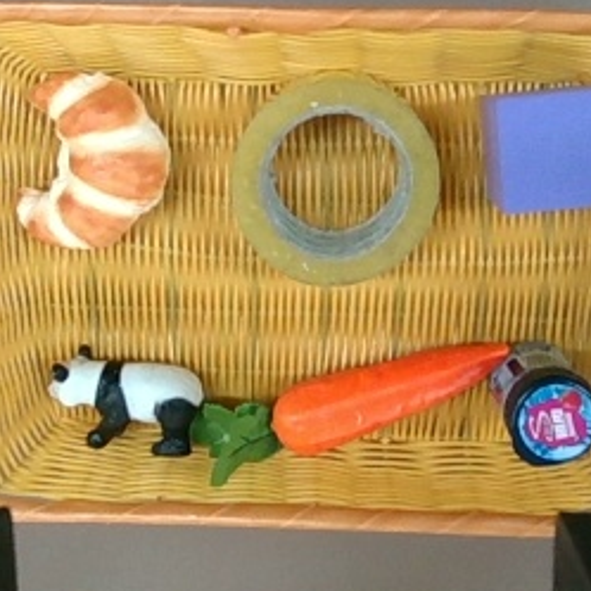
From this camera angle, which side of the toy panda should you avoid searching to find the tape: left or right?
left
To move the view from the toy panda over to the carrot, should the frame pan left or right?
right
A curtain is raised over the photo from its bottom edge. Which of the tape or the carrot gets covered first?
the carrot
